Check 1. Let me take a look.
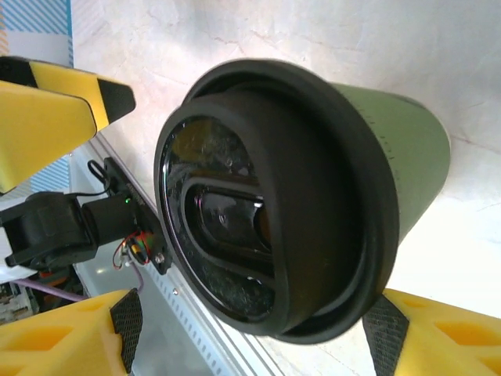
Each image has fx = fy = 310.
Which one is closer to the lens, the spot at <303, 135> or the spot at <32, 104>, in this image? spot at <303, 135>
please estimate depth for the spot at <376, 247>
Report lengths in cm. 6.9
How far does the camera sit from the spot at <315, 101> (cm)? 7.0
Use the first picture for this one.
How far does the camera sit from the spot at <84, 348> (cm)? 6.4
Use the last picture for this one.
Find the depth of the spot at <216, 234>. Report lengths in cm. 9.6
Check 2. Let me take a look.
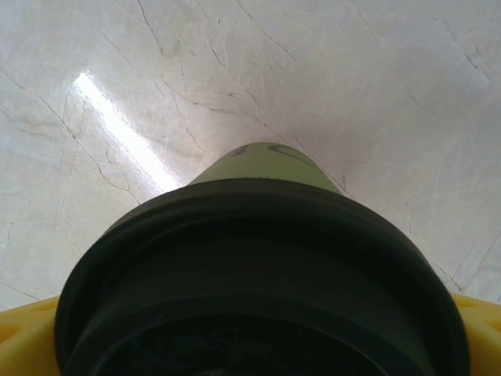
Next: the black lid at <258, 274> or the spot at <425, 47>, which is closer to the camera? black lid at <258, 274>
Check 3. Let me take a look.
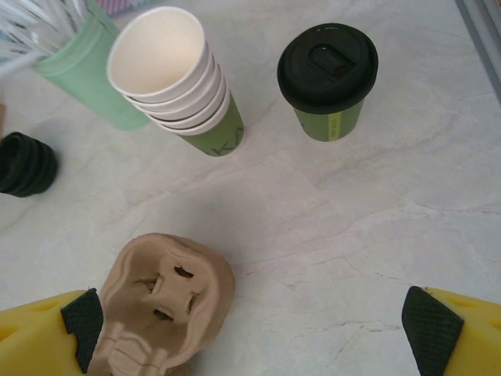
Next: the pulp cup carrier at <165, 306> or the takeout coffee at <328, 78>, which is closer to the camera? takeout coffee
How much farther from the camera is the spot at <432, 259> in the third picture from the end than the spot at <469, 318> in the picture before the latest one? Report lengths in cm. 9.6
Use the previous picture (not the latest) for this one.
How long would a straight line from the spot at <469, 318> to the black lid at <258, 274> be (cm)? 5.5
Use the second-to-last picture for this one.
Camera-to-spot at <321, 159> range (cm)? 15.9
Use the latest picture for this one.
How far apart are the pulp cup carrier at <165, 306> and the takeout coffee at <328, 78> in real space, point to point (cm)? 26.6
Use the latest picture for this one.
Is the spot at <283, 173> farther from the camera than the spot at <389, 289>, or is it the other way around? spot at <283, 173>
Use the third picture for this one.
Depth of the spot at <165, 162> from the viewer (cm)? 42.6
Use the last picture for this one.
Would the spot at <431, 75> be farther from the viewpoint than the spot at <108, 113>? No.
